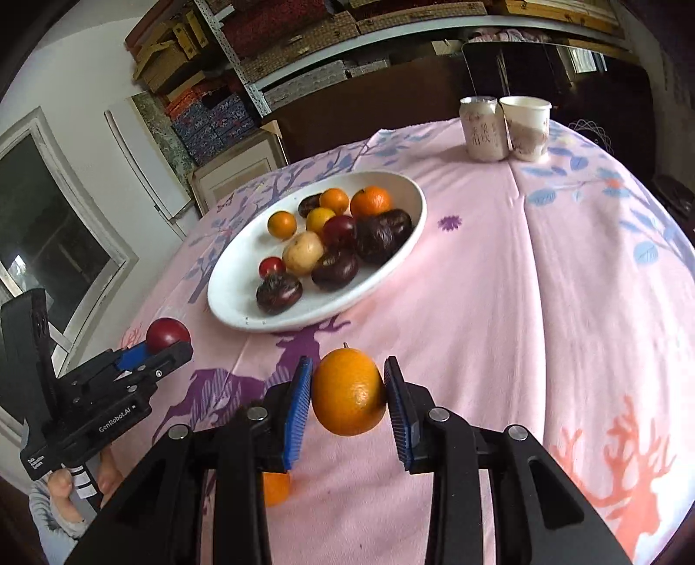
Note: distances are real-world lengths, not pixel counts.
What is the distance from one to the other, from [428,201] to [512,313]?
6.95 inches

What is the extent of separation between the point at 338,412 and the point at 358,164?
0.43m

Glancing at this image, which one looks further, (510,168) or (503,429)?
(510,168)

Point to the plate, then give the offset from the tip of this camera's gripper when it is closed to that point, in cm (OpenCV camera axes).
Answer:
[235, 278], offset (-14.0, -5.8, 17.7)

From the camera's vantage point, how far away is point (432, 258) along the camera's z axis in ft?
0.75

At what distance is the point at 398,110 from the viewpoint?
2.881 feet

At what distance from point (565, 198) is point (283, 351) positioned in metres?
0.32

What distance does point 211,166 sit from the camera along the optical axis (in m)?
1.18

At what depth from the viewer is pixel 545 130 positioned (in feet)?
0.74

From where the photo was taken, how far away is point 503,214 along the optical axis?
0.746 ft

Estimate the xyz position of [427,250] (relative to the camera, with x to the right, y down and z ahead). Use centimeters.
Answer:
(7.2, -4.2, 23.6)

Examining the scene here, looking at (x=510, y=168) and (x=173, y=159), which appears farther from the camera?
(x=173, y=159)

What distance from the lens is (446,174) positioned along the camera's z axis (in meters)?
0.32

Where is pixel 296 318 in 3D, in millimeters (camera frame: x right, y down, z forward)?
(-37, 16, 186)

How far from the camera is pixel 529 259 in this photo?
0.599 feet

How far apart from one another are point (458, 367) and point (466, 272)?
83 mm

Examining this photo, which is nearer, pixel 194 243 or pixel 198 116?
pixel 194 243

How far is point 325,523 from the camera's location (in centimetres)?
11.9
